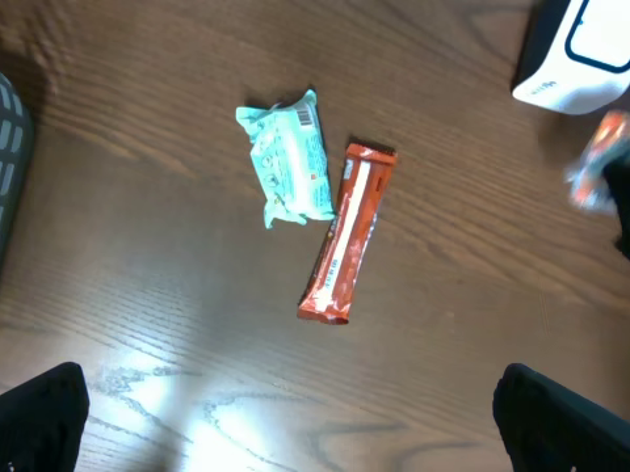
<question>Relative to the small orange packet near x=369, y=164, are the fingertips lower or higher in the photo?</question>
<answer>The fingertips are lower in the photo.</answer>
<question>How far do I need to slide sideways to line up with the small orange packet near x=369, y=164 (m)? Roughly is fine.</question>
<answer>My estimate is 0.08 metres right.</answer>
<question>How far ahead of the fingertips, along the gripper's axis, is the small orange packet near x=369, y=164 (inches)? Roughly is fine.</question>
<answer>13 inches along the approach axis.</answer>
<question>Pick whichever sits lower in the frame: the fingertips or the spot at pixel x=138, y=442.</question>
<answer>The spot at pixel x=138, y=442 is lower in the frame.</answer>
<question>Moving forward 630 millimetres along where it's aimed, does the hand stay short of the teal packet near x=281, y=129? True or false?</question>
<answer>false</answer>
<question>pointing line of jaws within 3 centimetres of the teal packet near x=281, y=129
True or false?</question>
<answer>true</answer>
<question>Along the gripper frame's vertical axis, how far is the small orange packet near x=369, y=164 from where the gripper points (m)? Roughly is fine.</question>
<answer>Move 0.05 metres down.</answer>
